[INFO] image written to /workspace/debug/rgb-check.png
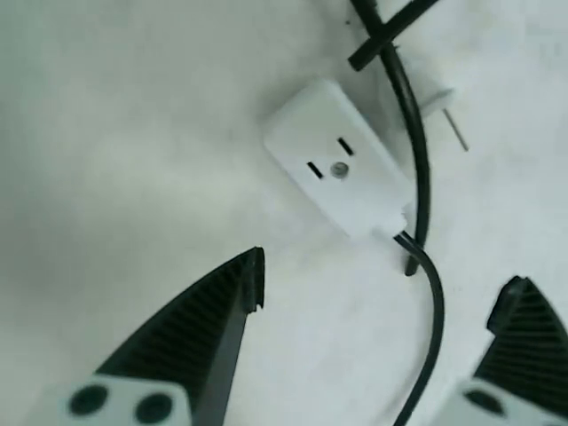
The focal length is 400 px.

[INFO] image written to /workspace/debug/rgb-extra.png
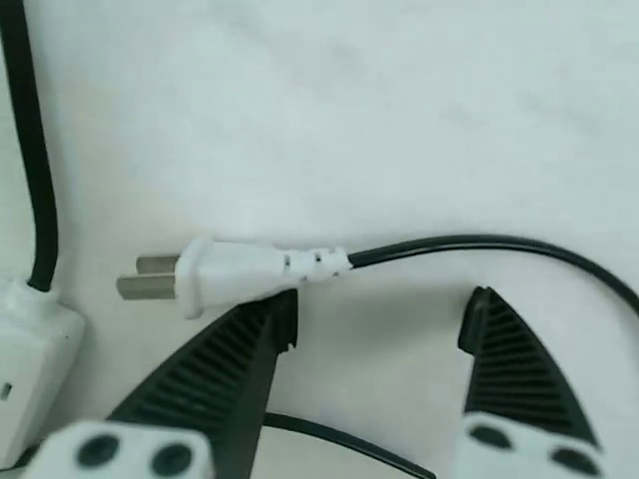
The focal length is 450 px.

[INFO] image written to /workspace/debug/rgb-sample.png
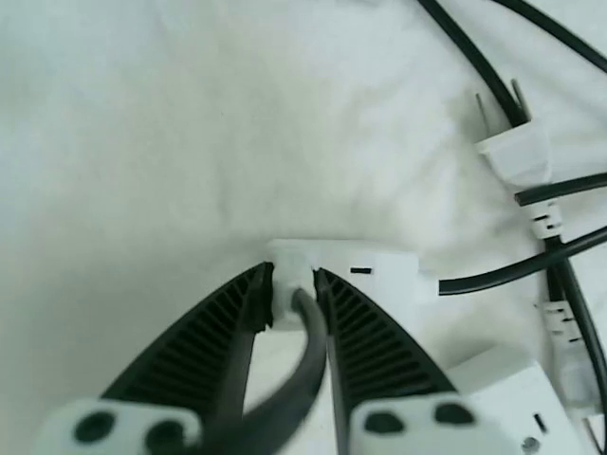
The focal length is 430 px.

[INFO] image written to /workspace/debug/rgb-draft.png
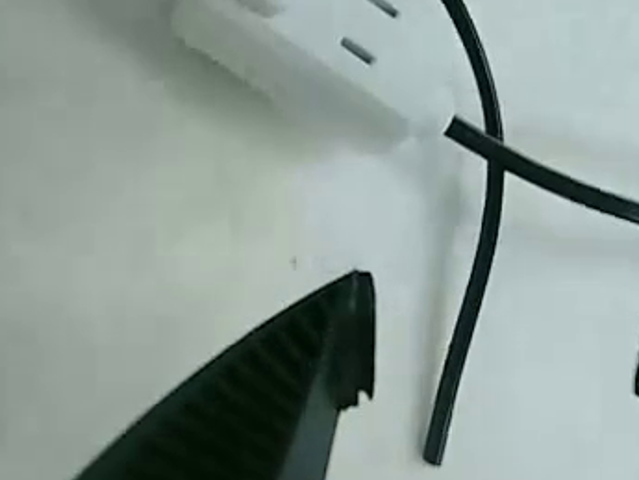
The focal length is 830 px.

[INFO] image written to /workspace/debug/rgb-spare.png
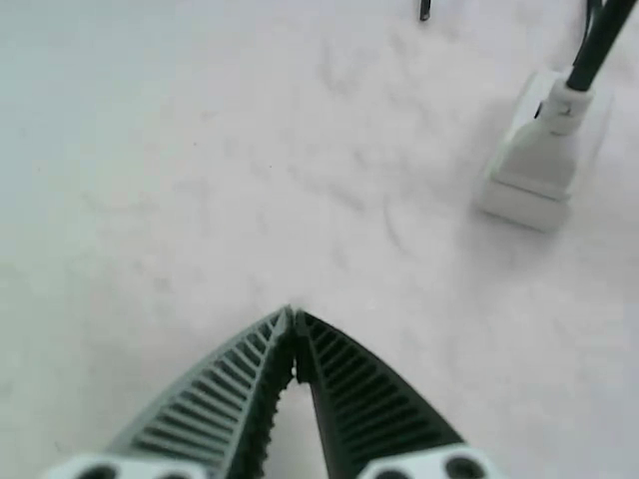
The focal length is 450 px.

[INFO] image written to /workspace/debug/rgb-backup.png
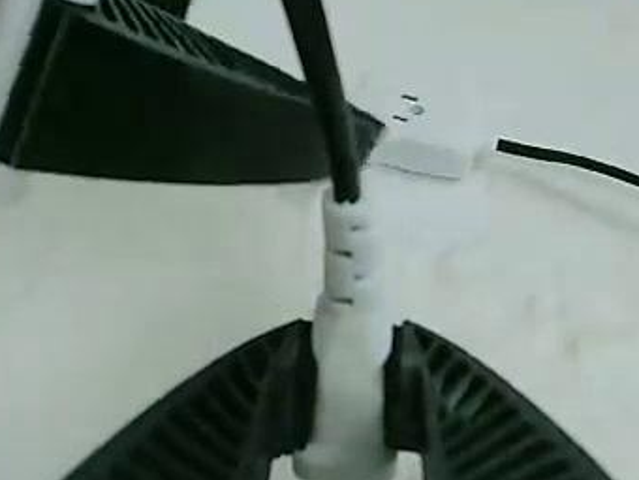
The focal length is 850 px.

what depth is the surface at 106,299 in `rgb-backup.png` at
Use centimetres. 29.4 centimetres
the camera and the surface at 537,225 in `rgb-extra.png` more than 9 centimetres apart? yes
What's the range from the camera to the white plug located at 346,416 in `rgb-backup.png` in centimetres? 13.0 centimetres
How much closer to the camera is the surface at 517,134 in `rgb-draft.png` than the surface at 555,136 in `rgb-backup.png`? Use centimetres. 12.0 centimetres
